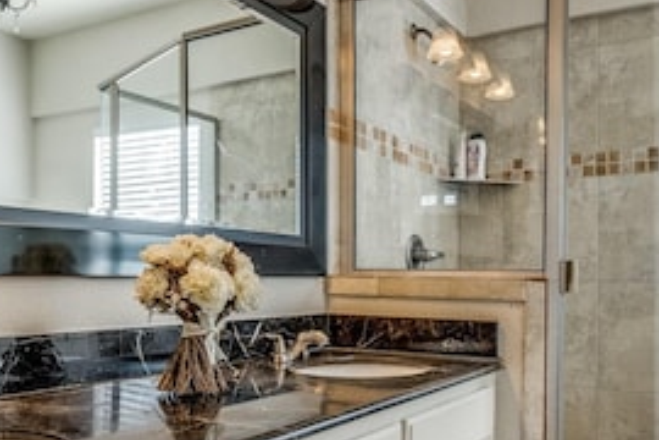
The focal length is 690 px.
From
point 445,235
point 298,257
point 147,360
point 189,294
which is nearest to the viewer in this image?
point 189,294

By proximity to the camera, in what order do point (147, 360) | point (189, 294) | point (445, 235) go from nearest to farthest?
point (189, 294) < point (147, 360) < point (445, 235)

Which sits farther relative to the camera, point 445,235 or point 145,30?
point 445,235

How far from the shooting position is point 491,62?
8.48 feet

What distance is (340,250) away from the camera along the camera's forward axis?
2.33m

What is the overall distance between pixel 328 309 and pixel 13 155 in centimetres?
116

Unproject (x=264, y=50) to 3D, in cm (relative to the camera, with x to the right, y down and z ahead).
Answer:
(-18, -48, 205)

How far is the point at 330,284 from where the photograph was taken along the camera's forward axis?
7.49 feet

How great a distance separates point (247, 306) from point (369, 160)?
1.22 meters

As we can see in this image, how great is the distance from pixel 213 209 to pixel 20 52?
0.62 metres

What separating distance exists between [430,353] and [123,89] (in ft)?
3.63

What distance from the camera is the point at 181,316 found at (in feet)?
4.25

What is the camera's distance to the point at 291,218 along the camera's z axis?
7.00 ft

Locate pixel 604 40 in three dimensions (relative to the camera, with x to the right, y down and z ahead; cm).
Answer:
(100, -64, 255)

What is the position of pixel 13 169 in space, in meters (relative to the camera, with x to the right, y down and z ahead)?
(-0.60, -0.09, 1.35)

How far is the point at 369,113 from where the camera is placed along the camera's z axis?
8.16 ft

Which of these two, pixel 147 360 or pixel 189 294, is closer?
pixel 189 294

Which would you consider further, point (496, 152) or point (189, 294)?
point (496, 152)

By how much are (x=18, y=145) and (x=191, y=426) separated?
27.3 inches

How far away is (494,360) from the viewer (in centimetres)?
189

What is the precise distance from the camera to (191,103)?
1.80 meters

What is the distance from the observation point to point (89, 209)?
149cm

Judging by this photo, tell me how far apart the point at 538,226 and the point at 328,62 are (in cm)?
86
